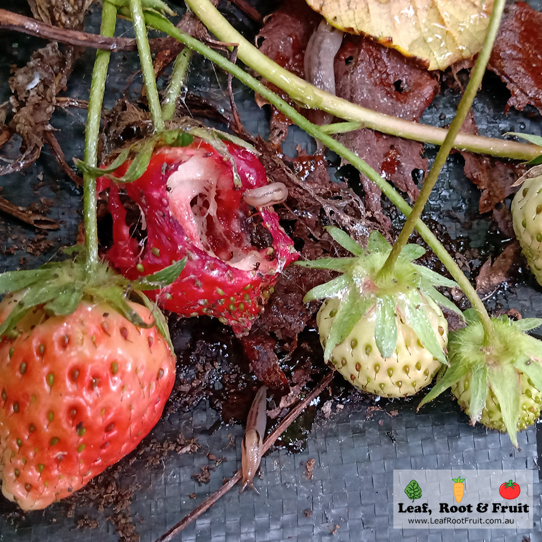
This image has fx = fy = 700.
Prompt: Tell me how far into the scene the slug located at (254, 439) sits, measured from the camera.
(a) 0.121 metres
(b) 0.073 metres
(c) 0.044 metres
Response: (a)

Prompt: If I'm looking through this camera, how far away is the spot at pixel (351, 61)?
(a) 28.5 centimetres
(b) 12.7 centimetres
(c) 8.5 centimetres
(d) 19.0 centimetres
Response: (b)

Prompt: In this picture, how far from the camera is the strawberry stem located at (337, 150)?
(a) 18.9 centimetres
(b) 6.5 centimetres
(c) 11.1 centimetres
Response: (c)

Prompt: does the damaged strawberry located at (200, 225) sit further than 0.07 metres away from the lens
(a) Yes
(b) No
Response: (a)

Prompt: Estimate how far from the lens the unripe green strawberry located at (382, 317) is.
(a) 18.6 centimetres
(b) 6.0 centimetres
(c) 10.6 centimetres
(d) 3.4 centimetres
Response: (c)

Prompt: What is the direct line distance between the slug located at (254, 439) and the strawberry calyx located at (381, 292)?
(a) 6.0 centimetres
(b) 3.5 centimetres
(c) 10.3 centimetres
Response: (b)

